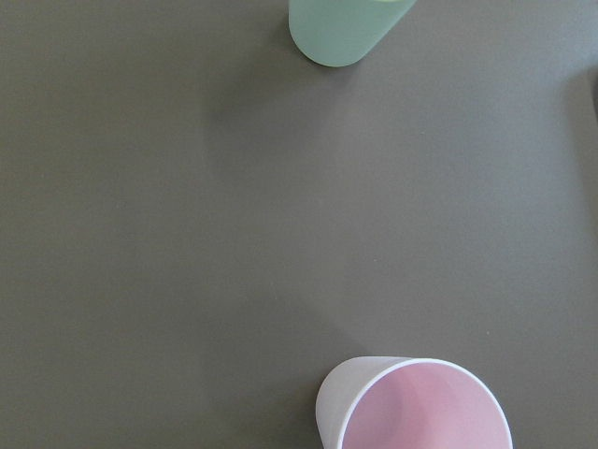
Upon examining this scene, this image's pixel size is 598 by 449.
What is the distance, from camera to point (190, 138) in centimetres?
25.8

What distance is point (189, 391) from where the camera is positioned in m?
0.237

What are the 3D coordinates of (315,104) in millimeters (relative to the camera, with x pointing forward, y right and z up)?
(277, 10, 78)

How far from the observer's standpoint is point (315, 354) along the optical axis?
252 millimetres

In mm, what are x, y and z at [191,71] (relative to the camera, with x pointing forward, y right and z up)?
(265, -66, 95)

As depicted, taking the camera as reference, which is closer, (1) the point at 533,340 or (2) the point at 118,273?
(2) the point at 118,273

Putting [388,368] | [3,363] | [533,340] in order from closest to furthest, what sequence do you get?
[388,368], [3,363], [533,340]

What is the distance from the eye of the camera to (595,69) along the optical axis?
324 millimetres

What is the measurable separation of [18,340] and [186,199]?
11.4 centimetres

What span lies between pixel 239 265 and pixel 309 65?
5.33 inches

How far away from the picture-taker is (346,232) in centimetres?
26.8

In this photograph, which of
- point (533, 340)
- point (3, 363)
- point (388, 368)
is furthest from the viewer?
point (533, 340)

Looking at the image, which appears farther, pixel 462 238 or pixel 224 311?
pixel 462 238

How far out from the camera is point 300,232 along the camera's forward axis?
0.262 m

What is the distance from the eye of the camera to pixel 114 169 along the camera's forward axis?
9.74 inches

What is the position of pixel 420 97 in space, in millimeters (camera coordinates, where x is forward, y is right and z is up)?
(292, 82, 87)

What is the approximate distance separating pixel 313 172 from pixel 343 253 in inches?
2.09

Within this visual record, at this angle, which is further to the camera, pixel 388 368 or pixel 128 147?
pixel 128 147

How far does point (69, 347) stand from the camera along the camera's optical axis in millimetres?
229

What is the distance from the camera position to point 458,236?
281 mm

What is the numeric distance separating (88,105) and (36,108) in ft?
0.090

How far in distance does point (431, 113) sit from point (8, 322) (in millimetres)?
279
